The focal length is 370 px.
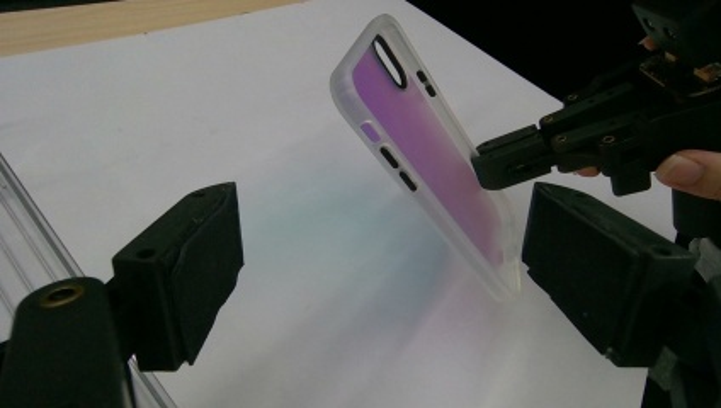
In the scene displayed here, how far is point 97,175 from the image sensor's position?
0.24 metres

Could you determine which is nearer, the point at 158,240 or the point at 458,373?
the point at 158,240

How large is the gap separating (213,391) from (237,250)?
0.386 feet

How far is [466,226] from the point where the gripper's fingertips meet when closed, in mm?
73

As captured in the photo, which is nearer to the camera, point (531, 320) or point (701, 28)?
point (701, 28)

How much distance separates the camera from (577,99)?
0.699ft

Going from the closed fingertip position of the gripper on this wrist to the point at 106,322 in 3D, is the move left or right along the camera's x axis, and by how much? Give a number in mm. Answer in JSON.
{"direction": "left", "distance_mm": 51}

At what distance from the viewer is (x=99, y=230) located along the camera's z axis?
21.3 centimetres

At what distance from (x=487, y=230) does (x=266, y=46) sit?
1.004 feet

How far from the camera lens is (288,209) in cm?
26.3

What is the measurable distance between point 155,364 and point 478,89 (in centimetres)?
47.6

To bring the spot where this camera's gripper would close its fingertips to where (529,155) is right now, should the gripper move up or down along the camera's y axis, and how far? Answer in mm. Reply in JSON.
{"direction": "up", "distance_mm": 33}

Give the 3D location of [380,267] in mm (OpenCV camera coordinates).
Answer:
(15, 45, 255)

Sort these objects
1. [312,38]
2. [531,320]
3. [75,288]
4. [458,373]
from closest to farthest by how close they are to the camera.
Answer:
[75,288], [458,373], [531,320], [312,38]

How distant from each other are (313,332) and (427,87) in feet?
0.50

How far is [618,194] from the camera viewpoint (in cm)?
18.1

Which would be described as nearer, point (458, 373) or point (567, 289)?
point (567, 289)

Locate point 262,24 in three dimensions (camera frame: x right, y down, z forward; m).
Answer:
(-0.108, -0.202, 0.414)

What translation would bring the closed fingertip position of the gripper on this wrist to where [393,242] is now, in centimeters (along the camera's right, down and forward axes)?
(1.5, 2.2, 16.1)

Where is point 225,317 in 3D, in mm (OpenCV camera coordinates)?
(-74, 63, 204)

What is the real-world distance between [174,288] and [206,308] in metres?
0.02

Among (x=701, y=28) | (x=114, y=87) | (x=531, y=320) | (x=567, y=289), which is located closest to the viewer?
(x=567, y=289)

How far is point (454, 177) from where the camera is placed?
0.20m

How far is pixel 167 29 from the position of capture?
35.7 cm

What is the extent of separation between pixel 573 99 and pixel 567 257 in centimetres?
16.7

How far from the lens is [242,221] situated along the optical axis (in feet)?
0.81

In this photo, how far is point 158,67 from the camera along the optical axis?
319 millimetres
